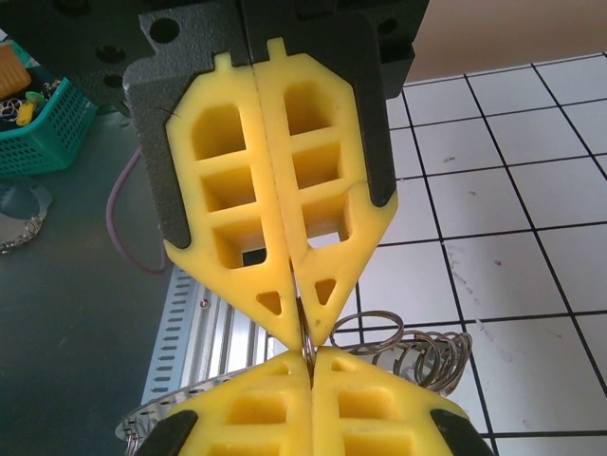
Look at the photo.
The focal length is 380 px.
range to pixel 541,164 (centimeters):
46
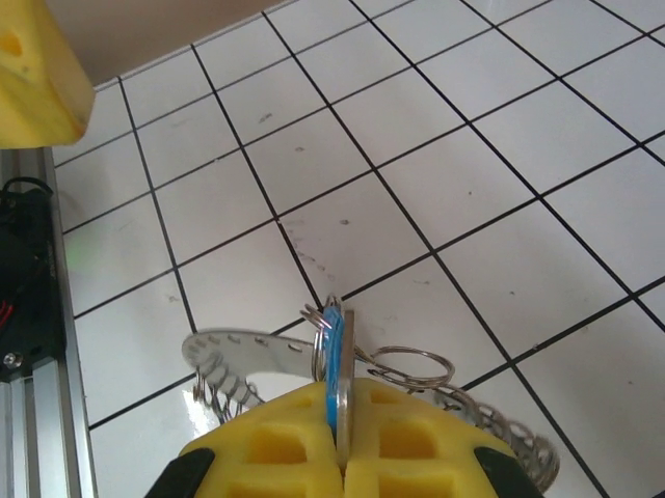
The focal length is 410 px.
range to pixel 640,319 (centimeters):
28
